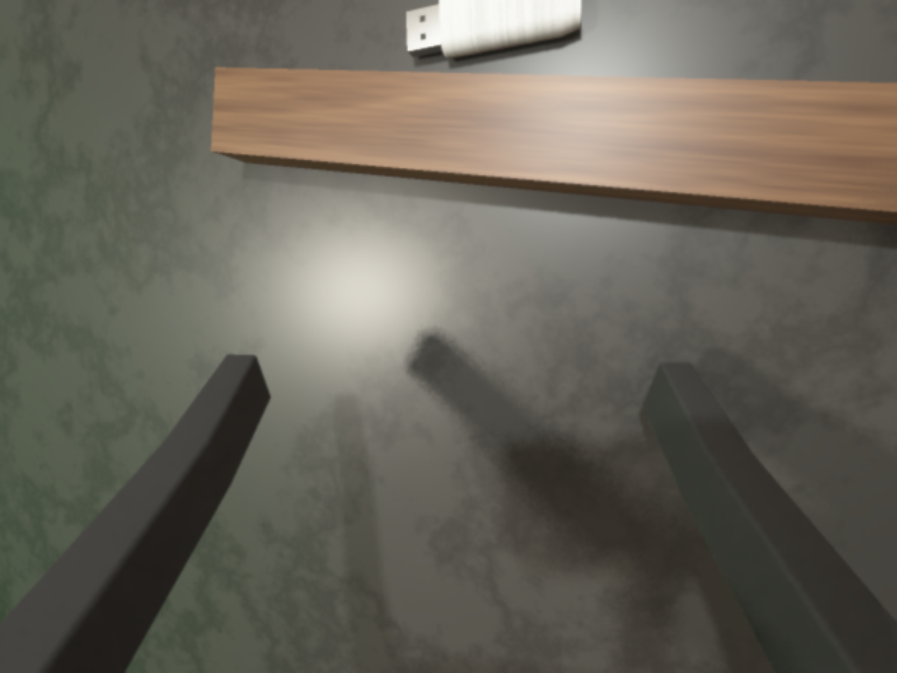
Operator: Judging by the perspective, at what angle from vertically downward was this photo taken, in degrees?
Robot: 19 degrees.
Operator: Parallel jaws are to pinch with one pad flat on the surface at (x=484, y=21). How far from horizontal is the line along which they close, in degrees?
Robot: 89 degrees.
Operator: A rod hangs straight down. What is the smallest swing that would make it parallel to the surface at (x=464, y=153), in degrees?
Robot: 90 degrees.
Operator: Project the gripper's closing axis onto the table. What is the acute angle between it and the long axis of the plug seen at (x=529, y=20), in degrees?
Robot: 3 degrees.
